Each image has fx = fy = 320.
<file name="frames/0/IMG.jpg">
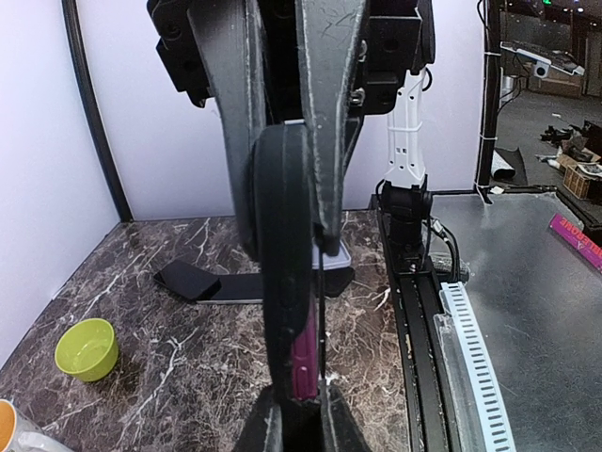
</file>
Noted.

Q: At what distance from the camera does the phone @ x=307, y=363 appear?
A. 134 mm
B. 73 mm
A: B. 73 mm
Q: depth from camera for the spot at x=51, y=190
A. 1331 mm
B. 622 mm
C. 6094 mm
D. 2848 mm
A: B. 622 mm
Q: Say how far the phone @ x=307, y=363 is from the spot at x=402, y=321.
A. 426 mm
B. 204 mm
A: A. 426 mm
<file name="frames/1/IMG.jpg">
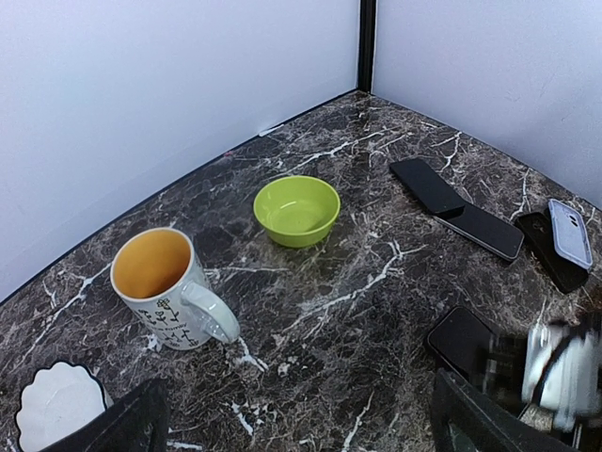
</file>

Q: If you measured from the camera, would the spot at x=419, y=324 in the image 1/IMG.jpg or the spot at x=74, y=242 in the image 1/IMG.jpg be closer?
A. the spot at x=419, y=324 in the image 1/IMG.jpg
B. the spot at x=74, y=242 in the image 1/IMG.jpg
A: A. the spot at x=419, y=324 in the image 1/IMG.jpg
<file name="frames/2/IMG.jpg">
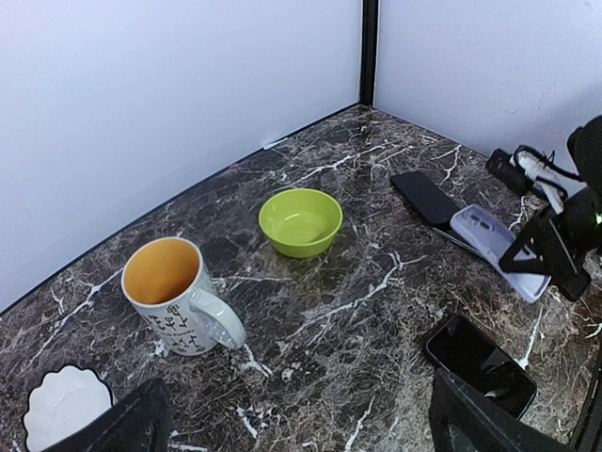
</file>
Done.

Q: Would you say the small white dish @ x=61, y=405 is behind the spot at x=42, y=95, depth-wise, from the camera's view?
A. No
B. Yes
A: A. No
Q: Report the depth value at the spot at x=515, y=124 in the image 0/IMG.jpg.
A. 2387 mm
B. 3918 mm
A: B. 3918 mm
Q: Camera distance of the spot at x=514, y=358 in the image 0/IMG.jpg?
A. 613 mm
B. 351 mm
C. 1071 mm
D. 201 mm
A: B. 351 mm
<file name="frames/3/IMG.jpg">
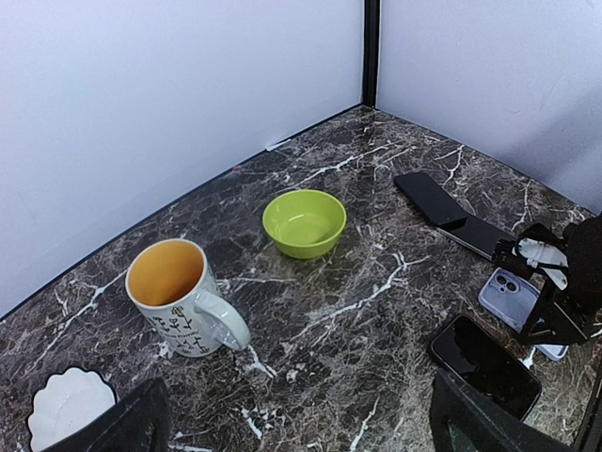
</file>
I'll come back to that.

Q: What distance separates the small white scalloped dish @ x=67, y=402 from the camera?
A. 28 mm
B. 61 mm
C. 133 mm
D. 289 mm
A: D. 289 mm
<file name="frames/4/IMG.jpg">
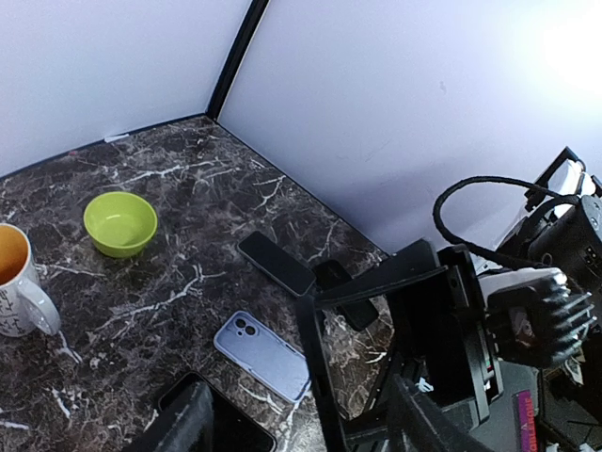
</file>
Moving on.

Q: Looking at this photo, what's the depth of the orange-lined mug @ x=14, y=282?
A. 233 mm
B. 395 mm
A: A. 233 mm
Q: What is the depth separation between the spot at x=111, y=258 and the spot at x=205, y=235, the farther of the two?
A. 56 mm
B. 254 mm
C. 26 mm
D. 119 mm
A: D. 119 mm
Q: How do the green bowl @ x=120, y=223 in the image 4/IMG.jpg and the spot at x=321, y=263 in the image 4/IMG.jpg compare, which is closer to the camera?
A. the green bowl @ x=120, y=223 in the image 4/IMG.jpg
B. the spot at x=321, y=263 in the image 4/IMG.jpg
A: A. the green bowl @ x=120, y=223 in the image 4/IMG.jpg
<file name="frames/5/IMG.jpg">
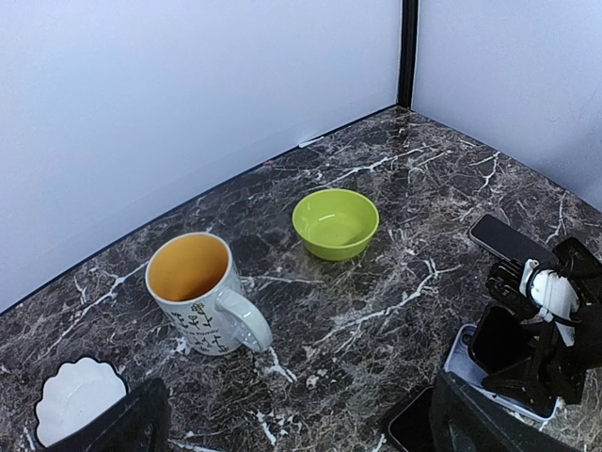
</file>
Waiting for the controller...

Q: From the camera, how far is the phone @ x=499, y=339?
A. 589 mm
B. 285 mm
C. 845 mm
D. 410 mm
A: B. 285 mm
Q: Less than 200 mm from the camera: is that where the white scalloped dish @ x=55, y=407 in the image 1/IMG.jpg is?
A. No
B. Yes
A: A. No
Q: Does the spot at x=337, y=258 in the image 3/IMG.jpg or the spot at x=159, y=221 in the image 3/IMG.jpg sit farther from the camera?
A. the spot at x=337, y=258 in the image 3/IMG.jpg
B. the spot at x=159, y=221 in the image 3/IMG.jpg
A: B. the spot at x=159, y=221 in the image 3/IMG.jpg
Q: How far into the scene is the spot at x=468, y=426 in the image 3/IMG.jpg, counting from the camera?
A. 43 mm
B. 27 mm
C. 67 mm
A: C. 67 mm
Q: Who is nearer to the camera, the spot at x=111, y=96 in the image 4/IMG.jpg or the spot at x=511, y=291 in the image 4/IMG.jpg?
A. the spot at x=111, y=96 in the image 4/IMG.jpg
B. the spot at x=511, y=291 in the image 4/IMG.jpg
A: B. the spot at x=511, y=291 in the image 4/IMG.jpg
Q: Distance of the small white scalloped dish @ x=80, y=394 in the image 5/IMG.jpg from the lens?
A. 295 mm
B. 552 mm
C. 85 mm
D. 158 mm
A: A. 295 mm
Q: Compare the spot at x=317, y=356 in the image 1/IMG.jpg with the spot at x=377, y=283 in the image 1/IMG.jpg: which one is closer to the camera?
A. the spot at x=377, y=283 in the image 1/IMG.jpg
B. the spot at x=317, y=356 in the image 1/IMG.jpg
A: B. the spot at x=317, y=356 in the image 1/IMG.jpg
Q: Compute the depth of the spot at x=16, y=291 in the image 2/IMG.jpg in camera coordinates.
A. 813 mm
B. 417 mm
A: B. 417 mm
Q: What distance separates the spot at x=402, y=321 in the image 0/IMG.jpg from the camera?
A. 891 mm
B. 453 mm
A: B. 453 mm
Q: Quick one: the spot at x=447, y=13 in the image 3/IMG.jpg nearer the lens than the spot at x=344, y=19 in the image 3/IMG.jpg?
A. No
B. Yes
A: B. Yes
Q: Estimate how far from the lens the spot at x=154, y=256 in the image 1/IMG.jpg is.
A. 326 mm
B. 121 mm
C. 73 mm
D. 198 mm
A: A. 326 mm
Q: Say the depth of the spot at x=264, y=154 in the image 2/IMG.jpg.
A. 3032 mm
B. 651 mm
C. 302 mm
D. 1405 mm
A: B. 651 mm
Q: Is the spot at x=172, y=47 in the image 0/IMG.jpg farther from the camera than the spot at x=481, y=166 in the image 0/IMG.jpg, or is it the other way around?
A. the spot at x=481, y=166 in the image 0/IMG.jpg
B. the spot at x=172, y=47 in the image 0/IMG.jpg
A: A. the spot at x=481, y=166 in the image 0/IMG.jpg
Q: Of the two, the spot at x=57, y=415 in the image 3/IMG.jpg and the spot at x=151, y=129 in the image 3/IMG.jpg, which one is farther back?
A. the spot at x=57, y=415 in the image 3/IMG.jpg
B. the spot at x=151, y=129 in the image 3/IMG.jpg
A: B. the spot at x=151, y=129 in the image 3/IMG.jpg
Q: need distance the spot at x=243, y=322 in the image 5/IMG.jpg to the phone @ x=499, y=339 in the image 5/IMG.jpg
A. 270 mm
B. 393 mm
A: A. 270 mm
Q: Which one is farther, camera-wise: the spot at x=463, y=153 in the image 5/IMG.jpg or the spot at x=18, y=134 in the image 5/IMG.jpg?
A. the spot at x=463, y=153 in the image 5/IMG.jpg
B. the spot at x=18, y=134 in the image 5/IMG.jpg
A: A. the spot at x=463, y=153 in the image 5/IMG.jpg
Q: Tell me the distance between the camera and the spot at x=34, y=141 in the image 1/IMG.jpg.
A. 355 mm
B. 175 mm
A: A. 355 mm
